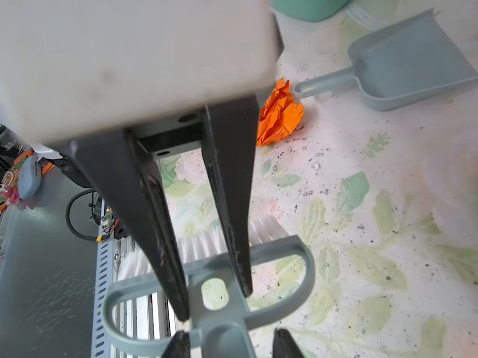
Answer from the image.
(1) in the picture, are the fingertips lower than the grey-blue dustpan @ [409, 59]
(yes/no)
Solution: Yes.
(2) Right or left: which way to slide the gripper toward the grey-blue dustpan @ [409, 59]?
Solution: Looks like right.
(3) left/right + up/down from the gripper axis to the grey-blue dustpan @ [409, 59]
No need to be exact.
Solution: Move the gripper 23 cm right and 8 cm up.
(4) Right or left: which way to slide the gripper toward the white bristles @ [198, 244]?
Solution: Looks like left.
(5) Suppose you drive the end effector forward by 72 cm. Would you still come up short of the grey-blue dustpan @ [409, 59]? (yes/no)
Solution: No
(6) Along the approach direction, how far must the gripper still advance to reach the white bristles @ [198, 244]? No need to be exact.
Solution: 7 cm forward.
